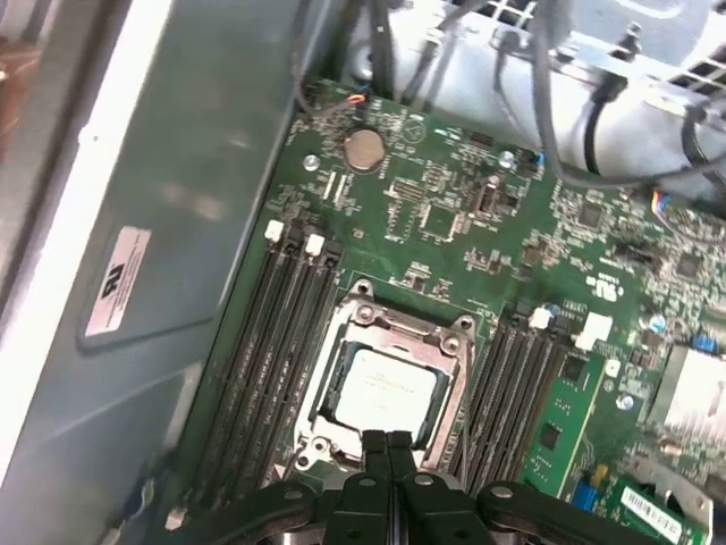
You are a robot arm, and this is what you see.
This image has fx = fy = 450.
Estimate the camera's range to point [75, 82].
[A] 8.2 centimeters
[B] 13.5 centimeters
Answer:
[A] 8.2 centimeters
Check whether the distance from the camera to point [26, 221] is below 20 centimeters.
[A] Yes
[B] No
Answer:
[A] Yes
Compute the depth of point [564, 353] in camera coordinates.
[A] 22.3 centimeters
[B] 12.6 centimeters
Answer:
[A] 22.3 centimeters
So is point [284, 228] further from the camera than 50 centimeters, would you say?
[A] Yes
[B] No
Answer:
[B] No
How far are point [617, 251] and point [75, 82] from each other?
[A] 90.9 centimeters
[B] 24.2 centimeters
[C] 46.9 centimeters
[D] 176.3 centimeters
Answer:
[B] 24.2 centimeters
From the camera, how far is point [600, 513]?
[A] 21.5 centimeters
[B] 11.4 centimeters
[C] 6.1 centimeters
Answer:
[A] 21.5 centimeters
